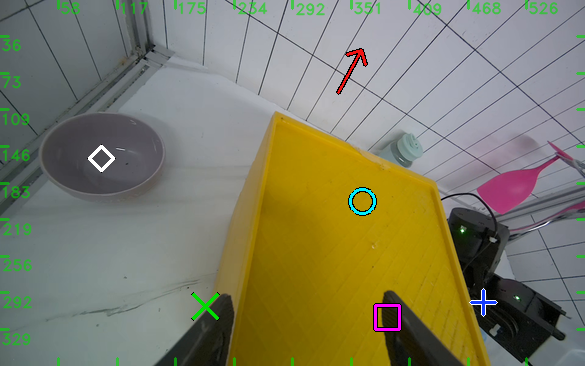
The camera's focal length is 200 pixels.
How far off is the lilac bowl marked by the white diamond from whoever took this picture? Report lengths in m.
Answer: 0.284 m
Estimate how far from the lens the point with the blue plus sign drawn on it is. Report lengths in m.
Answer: 0.271 m
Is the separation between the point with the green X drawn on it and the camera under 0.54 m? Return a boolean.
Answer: true
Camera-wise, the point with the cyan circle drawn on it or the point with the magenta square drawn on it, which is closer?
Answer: the point with the magenta square drawn on it
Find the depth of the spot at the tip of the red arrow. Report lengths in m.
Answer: 0.410 m
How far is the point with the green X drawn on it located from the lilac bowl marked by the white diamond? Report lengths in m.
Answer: 0.239 m
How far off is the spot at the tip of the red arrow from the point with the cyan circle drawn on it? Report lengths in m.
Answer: 0.362 m
